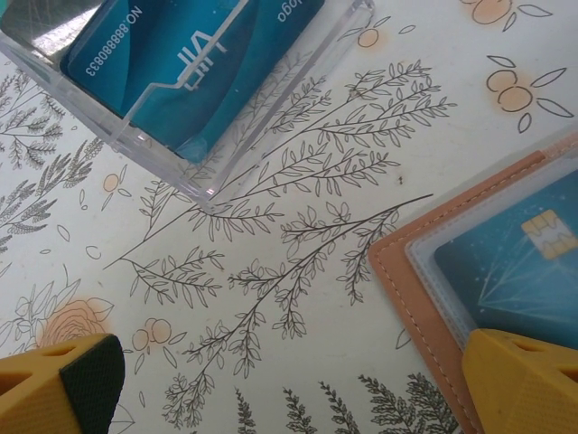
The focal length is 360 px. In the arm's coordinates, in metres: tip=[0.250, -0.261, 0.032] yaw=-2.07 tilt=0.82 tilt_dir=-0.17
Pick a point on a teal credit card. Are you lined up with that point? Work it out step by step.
Teal credit card: at (137, 44)
Going straight down, the gripper lands at: (319, 346)
Offset right in the picture ≈ -0.046 m
Offset up in the picture ≈ 0.097 m
Picture right, in the arm's axes = (cos(yaw), sin(yaw)) = (cos(-2.07), sin(-2.07)) = (-0.479, -0.878)
Picture up, in the arm's axes = (-sin(yaw), cos(yaw)) = (0.878, -0.479)
Move = offset right × picture right + offset up × picture up = -0.046 × (-0.479, -0.878) + 0.097 × (0.878, -0.479) = (0.107, -0.006) m
Target = tip + move = (0.250, -0.261) + (0.107, -0.006) = (0.357, -0.267) m
Length of the move = √(0.107² + (-0.006)²) = 0.107 m
Lined up (within 0.02 m)? 0.107 ≥ 0.02, so no
